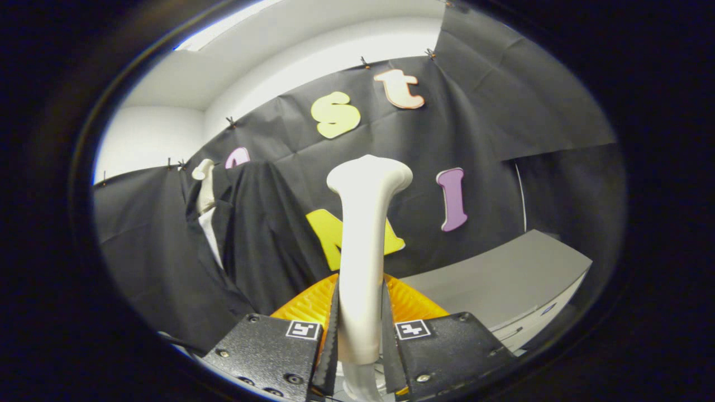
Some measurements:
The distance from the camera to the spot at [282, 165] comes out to 0.746 metres.
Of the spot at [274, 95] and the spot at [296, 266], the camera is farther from the spot at [274, 95].
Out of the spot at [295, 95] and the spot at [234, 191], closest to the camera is the spot at [234, 191].
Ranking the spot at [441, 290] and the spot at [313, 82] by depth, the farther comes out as the spot at [313, 82].
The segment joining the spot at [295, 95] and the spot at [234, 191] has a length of 0.706 metres.
